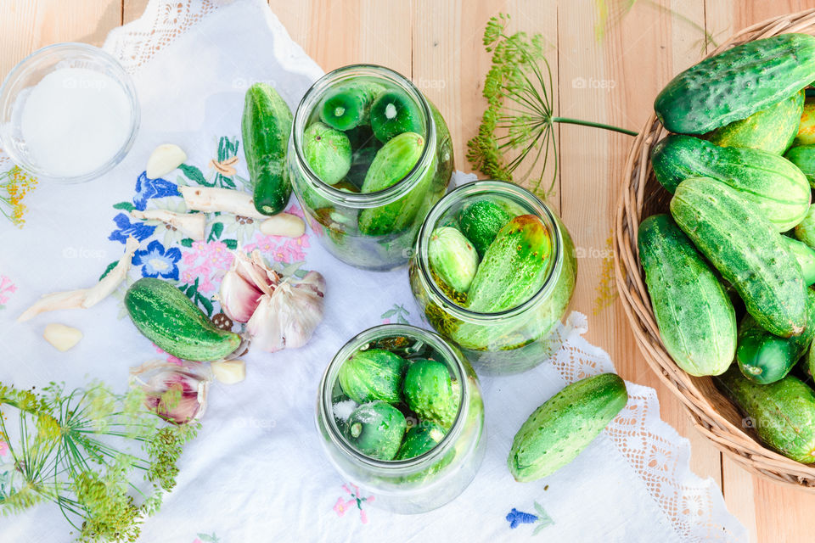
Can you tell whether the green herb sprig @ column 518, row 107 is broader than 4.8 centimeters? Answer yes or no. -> yes
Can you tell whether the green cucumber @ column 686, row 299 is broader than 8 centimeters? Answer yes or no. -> no
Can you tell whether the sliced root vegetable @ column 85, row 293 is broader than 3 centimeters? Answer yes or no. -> no
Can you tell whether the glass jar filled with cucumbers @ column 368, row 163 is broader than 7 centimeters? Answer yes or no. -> yes
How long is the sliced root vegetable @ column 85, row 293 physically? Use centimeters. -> I'd put the sliced root vegetable @ column 85, row 293 at 10.5 centimeters.
